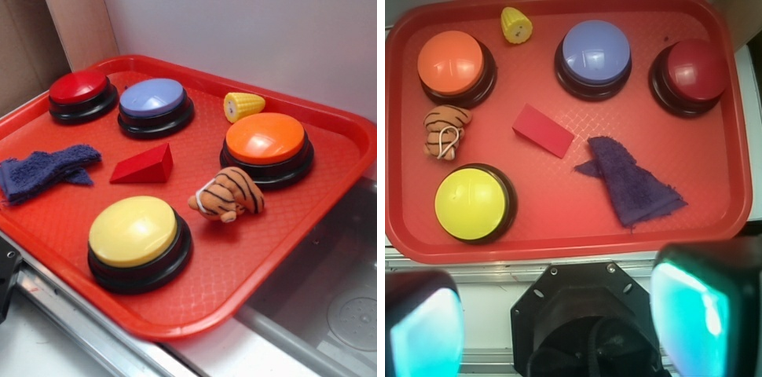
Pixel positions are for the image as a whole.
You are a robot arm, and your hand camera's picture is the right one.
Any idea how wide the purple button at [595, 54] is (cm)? Around 7.6 cm
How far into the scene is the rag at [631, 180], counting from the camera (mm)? Around 289 mm
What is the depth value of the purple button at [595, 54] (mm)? Around 271 mm
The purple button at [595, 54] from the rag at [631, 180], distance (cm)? Around 14.1 cm
